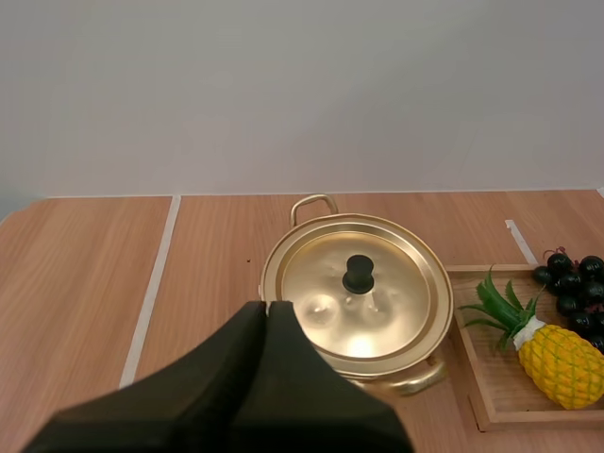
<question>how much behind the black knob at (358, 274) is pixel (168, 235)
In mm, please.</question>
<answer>155 mm.</answer>
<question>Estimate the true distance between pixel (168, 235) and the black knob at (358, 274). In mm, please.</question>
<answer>It comes to 268 mm.</answer>
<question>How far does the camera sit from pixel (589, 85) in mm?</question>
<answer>It's 413 mm away.</answer>
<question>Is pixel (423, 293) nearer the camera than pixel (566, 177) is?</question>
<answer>yes</answer>
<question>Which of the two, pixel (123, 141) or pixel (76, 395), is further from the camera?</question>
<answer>Farther: pixel (123, 141)</answer>
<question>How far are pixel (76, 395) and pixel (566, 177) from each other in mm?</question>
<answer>roughly 646 mm</answer>
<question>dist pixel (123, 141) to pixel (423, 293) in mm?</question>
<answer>Estimated: 381 mm.</answer>
